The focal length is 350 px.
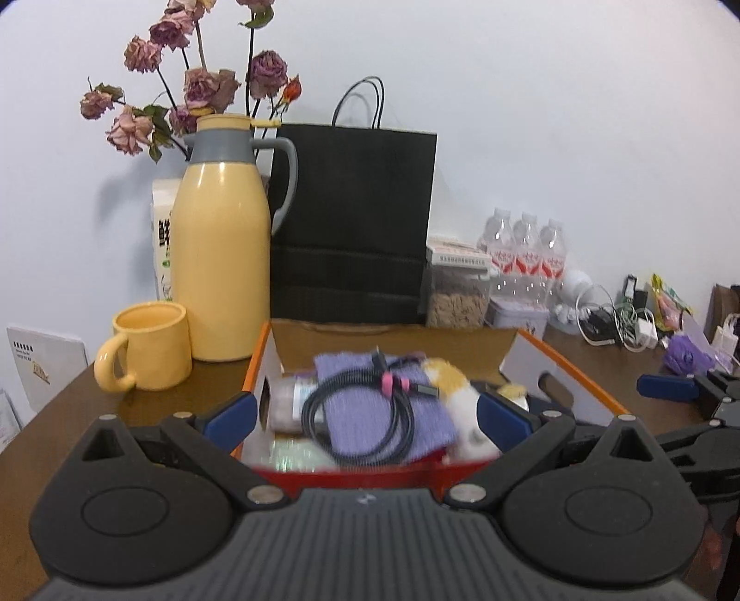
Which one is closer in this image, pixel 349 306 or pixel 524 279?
pixel 349 306

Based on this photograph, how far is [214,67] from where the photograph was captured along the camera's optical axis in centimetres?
50.1

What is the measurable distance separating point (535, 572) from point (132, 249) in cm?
80.2

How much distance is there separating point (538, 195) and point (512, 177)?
0.070 m

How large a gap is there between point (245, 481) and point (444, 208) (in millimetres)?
627

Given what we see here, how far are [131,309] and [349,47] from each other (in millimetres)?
574

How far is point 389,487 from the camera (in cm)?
18.8

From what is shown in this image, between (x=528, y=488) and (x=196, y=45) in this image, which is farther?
(x=196, y=45)

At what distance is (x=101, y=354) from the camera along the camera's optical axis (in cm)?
27.0

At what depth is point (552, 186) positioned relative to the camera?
609mm

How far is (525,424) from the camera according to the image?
0.327ft

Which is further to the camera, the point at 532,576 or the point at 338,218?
the point at 338,218

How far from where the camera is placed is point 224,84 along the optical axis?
359mm

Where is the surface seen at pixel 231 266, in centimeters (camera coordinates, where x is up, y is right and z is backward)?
(5.0, -16.3, -38.7)

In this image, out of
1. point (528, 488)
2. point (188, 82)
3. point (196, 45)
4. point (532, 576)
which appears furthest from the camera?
point (196, 45)

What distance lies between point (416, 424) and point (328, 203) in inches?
14.42

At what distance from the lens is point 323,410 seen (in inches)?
10.55

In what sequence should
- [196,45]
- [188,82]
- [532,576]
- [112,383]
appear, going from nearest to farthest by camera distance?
[532,576]
[112,383]
[188,82]
[196,45]

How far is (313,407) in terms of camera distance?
25.9 centimetres

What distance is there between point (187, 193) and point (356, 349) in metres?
0.279

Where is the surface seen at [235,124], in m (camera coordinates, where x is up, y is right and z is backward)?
(0.223, -0.160, -0.352)

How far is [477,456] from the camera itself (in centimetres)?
24.6

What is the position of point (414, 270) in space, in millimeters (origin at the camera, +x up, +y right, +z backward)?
(60, 73, -536)
